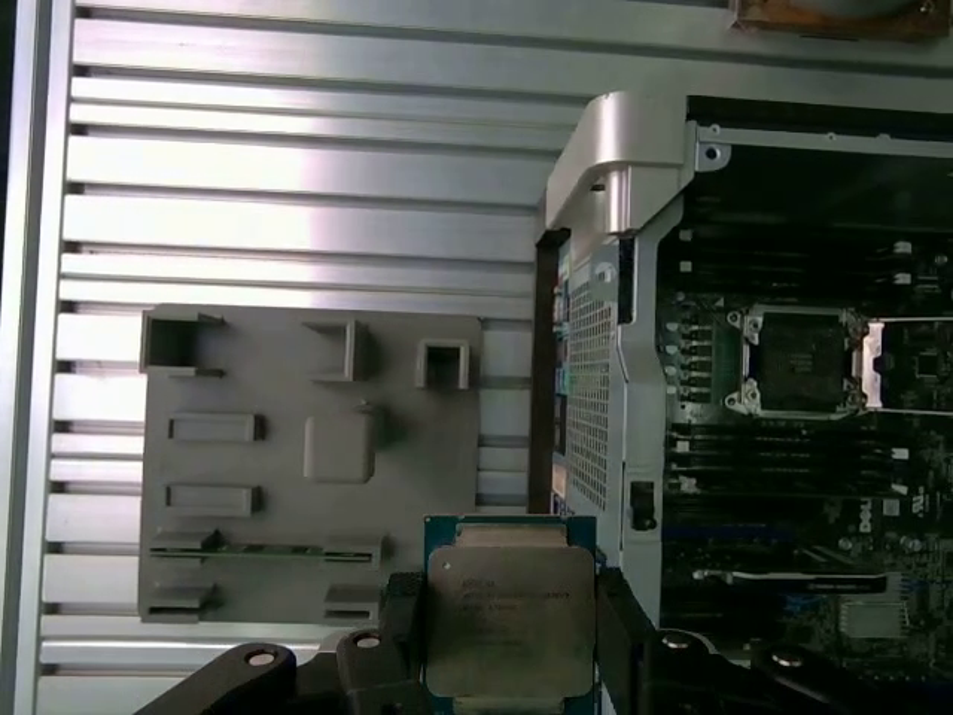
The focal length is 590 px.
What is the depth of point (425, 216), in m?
0.405
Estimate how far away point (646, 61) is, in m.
0.415
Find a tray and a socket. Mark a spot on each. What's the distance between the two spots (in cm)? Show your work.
Tray: at (313, 446), depth ~ 25.3 cm
Socket: at (804, 361), depth ~ 39.3 cm
Gap in the image plane ~ 29.2 cm
Depth gap = 39.3 - 25.3 = 14.0 cm
Distance = sqrt(gap in the image plane**2 + depth gap**2) = sqrt(29.2**2 + 14.0**2) = 32.4 cm
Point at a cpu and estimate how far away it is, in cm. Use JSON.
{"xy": [507, 618], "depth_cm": 14.8}
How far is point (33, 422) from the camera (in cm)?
38.7
